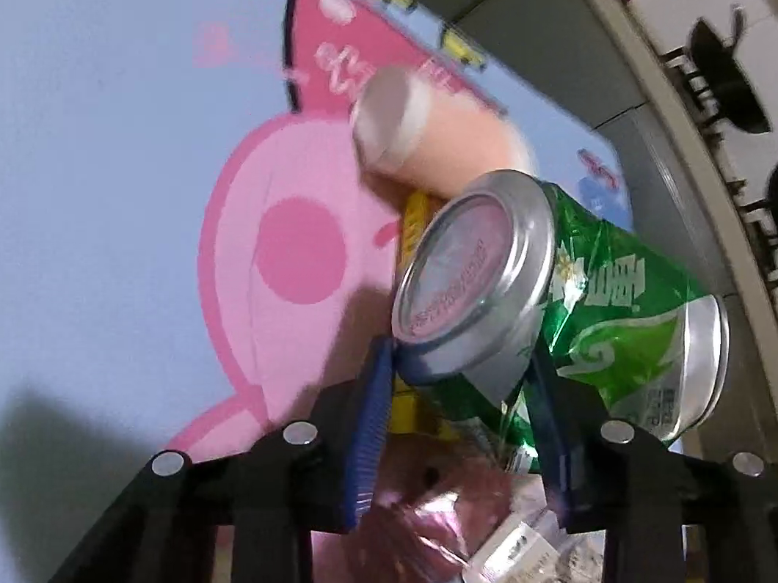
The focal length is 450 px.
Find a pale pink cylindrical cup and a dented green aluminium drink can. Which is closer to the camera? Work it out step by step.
Pale pink cylindrical cup: at (415, 133), depth ≈ 20.8 cm
Dented green aluminium drink can: at (513, 265), depth ≈ 11.9 cm
Depths: 11.9 < 20.8
Closer to the camera: dented green aluminium drink can
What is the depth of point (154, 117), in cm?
14.2
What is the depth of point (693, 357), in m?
0.122
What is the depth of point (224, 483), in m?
0.066
